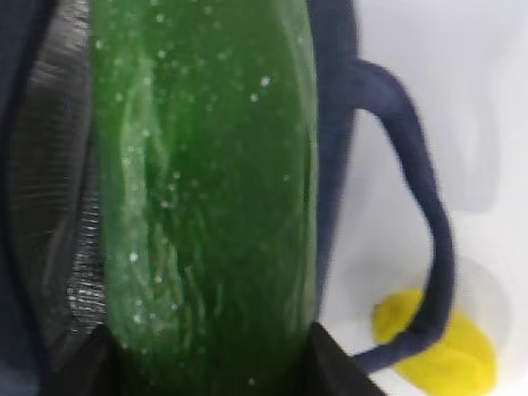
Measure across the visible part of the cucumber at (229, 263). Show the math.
True size ≈ 3.8 cm
Edge pixels: (105, 268), (315, 260)
Apparent size = √((315 − 105)² + (268 − 260)²) = 210 px
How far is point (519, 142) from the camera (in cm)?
29.6
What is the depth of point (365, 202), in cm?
33.3
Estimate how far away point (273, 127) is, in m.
0.091
